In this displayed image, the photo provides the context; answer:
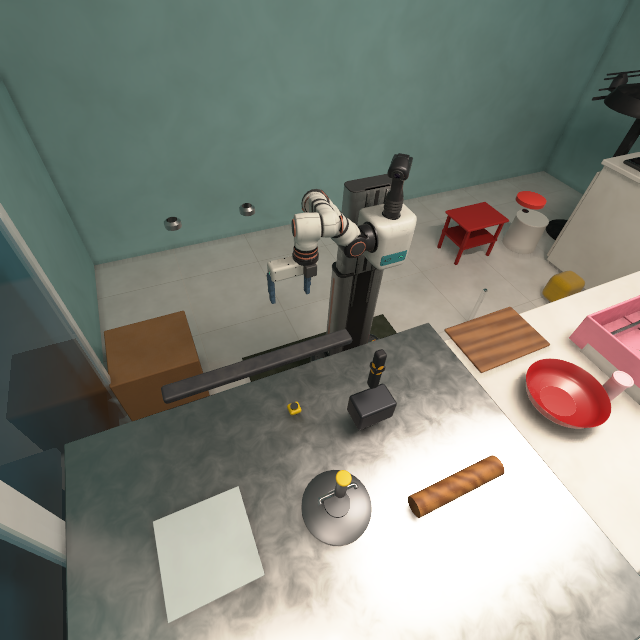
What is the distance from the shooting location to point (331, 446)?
1.13 metres

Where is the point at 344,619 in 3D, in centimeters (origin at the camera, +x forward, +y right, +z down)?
(85.8, 5.5, 66.8)

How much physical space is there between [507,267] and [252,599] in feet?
10.25

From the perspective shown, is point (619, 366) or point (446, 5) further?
point (446, 5)

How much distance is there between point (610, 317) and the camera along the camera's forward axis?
1.50 m

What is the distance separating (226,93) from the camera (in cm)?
254.6

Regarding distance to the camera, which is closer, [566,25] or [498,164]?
[566,25]

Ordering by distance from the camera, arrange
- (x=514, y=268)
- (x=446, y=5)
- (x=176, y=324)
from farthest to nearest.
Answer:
(x=514, y=268)
(x=446, y=5)
(x=176, y=324)

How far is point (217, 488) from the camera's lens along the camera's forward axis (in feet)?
3.38

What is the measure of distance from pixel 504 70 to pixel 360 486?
12.327 ft

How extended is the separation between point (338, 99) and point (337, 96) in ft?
0.08

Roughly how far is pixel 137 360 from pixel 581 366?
1939 millimetres

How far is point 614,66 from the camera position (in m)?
3.57

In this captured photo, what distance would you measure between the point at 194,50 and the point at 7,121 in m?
1.09

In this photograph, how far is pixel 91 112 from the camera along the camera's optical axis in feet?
7.60

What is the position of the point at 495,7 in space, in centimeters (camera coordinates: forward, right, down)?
(289.3, 132.1, -235.2)

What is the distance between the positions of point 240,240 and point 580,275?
109.91 inches

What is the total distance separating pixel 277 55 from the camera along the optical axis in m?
2.52

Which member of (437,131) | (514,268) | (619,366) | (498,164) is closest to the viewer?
(619,366)

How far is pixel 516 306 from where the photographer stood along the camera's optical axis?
2.92 m

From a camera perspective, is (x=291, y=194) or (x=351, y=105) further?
(x=291, y=194)

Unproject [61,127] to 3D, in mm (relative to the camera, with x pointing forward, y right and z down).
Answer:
(2306, -1551, -1155)

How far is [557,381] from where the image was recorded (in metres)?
1.34
